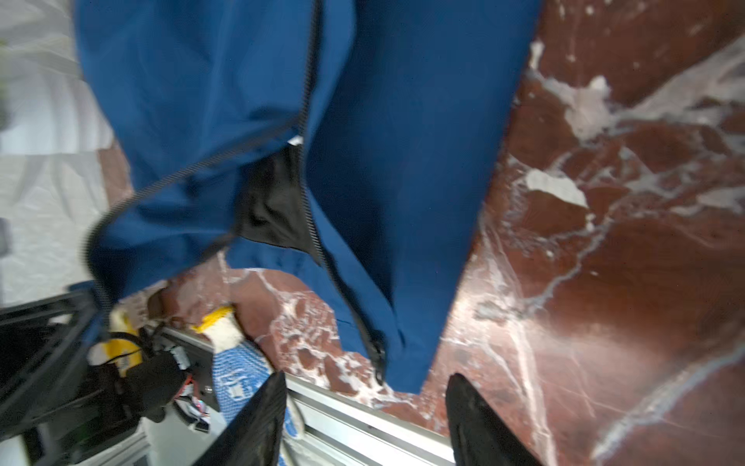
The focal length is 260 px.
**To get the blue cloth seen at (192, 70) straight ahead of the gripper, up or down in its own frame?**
up

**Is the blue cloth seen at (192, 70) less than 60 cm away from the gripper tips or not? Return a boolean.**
true

